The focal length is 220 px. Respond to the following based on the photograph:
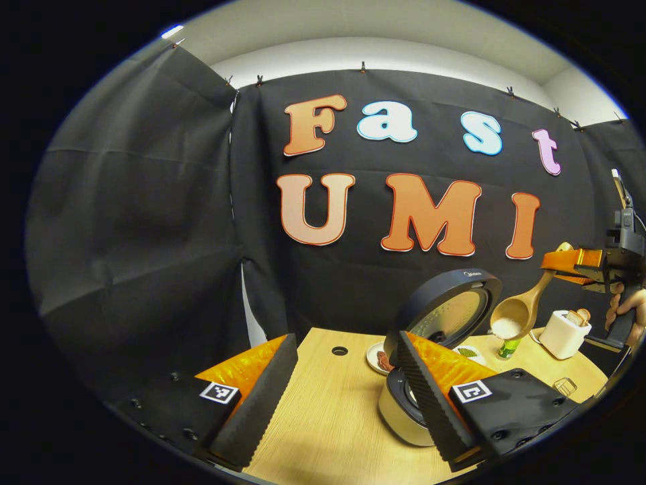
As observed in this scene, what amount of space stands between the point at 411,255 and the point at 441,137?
539mm

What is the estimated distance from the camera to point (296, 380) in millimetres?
490

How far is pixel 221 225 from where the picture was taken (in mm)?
847

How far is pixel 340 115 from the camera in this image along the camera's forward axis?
739mm

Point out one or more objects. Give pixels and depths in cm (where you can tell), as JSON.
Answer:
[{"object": "wooden spoon", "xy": [521, 310]}, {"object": "rice cooker", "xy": [408, 399], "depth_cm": 25.1}, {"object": "counter", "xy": [323, 417]}]

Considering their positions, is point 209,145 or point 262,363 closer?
point 262,363

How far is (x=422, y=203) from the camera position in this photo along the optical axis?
685 millimetres

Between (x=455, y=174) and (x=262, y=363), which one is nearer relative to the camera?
(x=262, y=363)

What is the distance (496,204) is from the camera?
0.606 m

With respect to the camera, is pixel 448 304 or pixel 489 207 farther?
pixel 489 207

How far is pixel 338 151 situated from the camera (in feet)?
2.485

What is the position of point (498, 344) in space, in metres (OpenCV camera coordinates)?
(0.670, 0.452, 0.534)

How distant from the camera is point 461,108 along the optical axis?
0.591 metres

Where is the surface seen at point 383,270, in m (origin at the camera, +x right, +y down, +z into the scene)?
(0.224, 0.117, 0.767)

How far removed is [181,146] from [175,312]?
65.5 cm

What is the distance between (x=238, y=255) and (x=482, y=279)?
3.025 ft

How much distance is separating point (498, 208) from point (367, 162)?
54.3 cm

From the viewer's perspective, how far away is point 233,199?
0.911 metres
